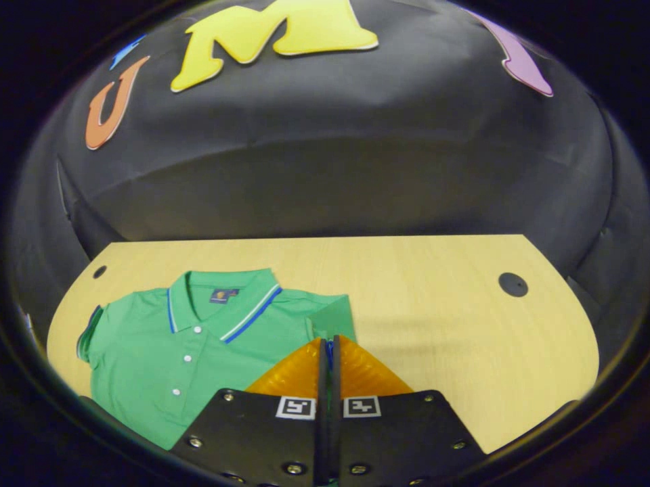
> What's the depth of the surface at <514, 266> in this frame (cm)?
It's 25.9 centimeters away.
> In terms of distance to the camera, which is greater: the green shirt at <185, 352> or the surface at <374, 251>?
That would be the surface at <374, 251>.
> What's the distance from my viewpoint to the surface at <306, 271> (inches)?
It's about 12.1 inches away.
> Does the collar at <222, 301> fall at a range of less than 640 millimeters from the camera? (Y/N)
Y
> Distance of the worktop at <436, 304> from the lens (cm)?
About 23.2 centimeters from the camera.
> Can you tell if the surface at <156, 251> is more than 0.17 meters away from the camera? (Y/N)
Y
